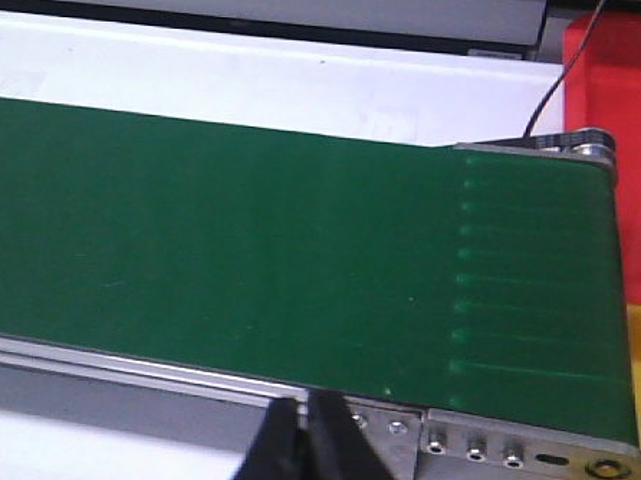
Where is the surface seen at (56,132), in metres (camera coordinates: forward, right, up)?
(0.377, -0.141, 0.057)

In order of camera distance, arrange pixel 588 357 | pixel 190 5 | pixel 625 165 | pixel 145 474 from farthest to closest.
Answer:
pixel 190 5 → pixel 625 165 → pixel 145 474 → pixel 588 357

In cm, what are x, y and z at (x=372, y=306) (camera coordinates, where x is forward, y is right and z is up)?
(29.9, 2.2, -2.8)

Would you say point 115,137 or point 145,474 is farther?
point 115,137

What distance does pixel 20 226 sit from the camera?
0.334 metres

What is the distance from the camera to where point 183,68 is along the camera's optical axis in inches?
20.98

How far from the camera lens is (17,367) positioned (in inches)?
11.92

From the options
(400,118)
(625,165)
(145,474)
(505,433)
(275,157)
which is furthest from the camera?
(400,118)

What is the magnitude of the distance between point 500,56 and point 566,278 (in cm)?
27.6

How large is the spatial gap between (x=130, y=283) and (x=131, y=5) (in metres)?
0.343

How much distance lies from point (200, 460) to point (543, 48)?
381 mm

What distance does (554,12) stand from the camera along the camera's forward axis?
1.655 ft

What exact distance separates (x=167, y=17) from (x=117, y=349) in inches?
14.46

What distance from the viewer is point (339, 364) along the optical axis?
0.281 meters

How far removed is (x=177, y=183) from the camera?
350 millimetres

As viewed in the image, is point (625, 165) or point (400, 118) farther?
point (400, 118)

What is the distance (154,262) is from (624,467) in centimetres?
20.7

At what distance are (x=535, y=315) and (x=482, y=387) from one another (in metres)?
0.043

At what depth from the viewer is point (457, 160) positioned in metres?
0.356

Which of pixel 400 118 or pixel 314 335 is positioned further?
pixel 400 118

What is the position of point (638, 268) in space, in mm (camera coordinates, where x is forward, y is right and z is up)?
(395, 174, -16)

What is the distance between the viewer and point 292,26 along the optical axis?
558 mm

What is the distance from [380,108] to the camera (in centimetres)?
49.6
